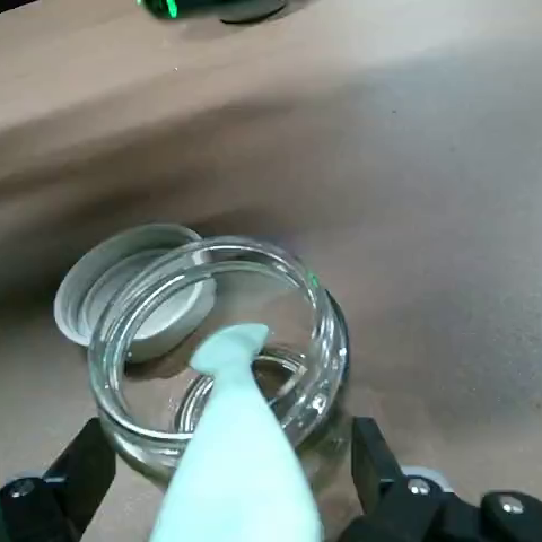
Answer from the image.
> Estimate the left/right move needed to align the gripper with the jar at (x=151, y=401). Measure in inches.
Left: 1.6 in
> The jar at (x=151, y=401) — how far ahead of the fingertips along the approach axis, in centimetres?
4.2 cm
